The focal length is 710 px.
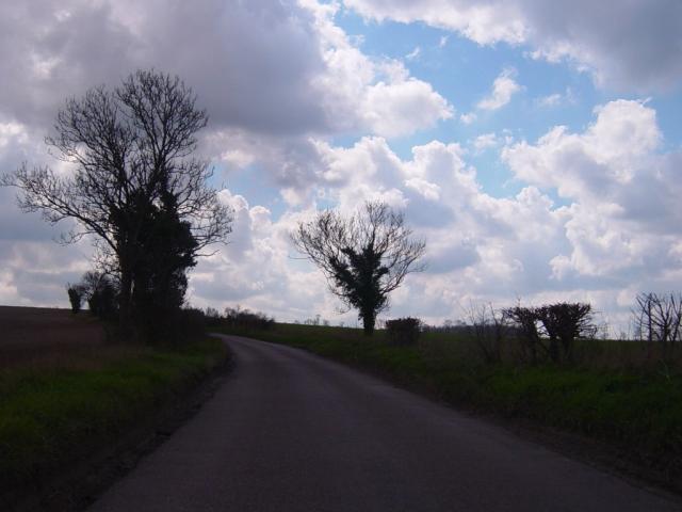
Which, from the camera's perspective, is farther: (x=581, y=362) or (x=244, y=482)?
(x=581, y=362)

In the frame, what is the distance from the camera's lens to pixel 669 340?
14672 millimetres

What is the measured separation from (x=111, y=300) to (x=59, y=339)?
39.1ft

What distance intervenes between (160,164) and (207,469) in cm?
2442

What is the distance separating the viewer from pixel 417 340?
34.2m

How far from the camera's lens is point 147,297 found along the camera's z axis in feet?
104

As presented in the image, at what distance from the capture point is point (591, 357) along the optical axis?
16.9 meters

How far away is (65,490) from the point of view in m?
8.33

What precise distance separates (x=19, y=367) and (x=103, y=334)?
828 inches

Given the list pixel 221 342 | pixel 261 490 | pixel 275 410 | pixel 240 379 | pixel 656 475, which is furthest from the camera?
pixel 221 342

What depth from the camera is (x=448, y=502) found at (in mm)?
7547

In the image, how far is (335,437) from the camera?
11.8 metres

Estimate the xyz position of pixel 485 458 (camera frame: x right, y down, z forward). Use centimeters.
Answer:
(211, 295, 1030)

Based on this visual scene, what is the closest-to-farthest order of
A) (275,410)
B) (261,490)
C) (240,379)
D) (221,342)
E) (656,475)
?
(261,490) < (656,475) < (275,410) < (240,379) < (221,342)

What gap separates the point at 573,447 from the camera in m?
11.7

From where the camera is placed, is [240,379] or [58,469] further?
[240,379]

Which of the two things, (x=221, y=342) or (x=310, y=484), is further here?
(x=221, y=342)

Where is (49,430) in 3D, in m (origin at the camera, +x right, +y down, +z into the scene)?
(-3.93, 2.35, 9.52)

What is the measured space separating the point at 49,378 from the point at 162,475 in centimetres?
553

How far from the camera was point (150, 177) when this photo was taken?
31500 millimetres

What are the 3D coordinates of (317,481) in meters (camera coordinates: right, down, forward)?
(-0.29, 2.71, 8.48)

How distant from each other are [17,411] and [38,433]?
97 centimetres

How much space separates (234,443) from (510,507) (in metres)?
5.16
